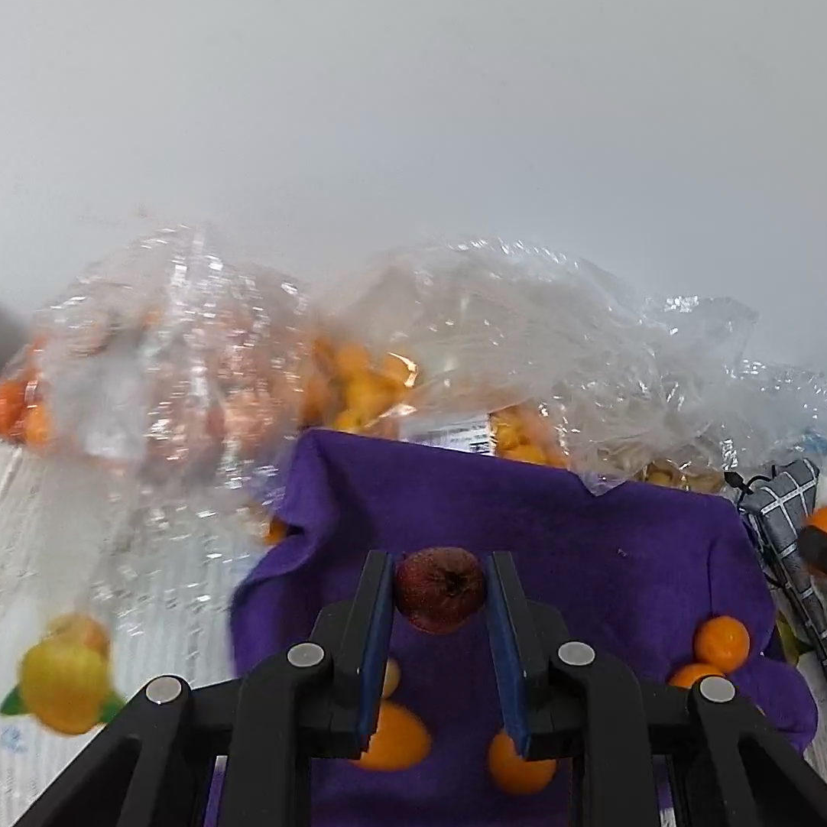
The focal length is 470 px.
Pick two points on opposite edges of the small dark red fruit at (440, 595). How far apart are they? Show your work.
Physical size ≈ 2.3 cm
Endpoints: (440, 547), (440, 634)
Size in pixels = 634 − 547 = 87 px
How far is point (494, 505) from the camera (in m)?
0.287
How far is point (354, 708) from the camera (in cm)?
6.9
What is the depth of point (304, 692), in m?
0.070
